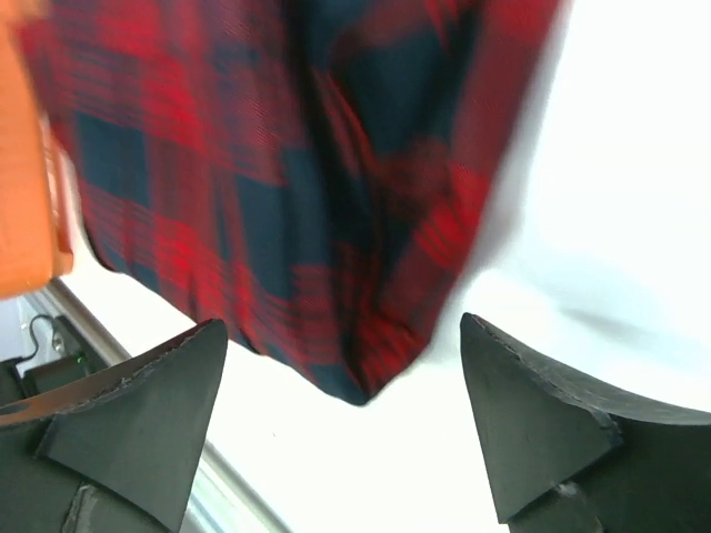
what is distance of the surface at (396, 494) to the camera 0.250 m
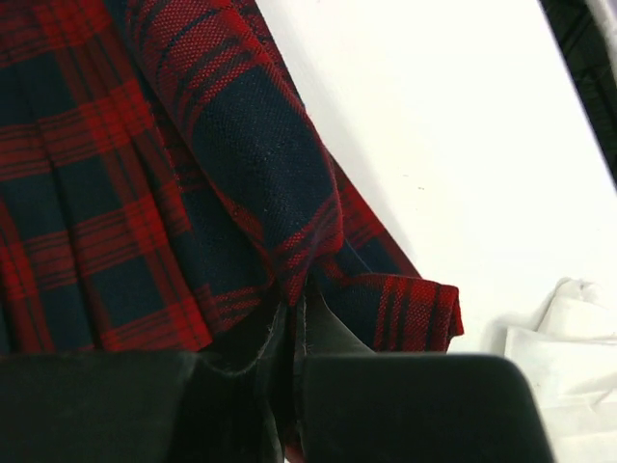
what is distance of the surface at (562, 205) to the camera 0.377 m
